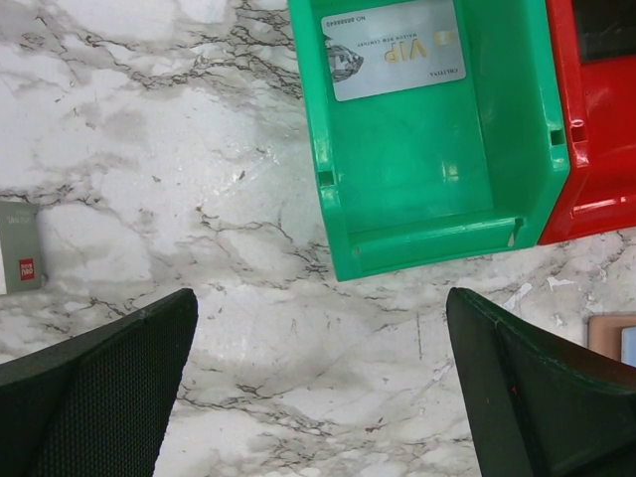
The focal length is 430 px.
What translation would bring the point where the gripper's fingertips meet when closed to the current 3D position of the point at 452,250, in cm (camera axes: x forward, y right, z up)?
(9.4, 7.6, 1.3)

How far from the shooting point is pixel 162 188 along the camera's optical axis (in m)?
0.285

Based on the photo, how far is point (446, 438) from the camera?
0.933 ft

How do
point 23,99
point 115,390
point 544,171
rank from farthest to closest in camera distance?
point 23,99 → point 544,171 → point 115,390

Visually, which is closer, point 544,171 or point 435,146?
point 544,171

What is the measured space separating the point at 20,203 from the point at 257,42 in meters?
0.179

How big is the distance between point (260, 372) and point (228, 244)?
0.286ft

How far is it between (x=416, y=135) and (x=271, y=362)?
17.7 centimetres

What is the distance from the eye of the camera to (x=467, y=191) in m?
0.276

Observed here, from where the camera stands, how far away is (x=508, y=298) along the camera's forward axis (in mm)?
279

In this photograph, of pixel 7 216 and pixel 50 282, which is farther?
pixel 50 282

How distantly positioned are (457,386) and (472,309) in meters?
0.186

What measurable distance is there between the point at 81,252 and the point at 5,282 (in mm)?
45

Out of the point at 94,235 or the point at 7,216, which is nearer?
the point at 7,216

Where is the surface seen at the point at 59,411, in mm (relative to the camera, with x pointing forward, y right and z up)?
(78, -46, -31)

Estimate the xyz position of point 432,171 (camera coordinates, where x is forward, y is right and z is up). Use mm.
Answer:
(277, 75, 44)

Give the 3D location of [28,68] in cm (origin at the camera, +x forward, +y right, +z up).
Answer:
(28.6, -18.5, 10.9)

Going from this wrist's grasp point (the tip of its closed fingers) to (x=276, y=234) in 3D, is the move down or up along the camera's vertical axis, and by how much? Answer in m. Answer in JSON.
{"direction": "up", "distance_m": 0.023}

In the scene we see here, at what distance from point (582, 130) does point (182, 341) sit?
0.195 meters

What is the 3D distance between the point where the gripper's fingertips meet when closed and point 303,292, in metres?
0.137

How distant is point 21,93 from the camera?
0.941 ft

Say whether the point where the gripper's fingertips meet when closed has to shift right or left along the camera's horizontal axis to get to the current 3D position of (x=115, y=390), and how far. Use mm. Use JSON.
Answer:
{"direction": "left", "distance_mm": 46}

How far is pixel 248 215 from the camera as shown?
28.4 centimetres

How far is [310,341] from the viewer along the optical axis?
0.285 meters

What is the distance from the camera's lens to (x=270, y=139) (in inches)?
11.09

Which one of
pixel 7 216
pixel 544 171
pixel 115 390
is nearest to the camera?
pixel 115 390

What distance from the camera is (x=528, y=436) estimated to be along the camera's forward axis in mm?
85
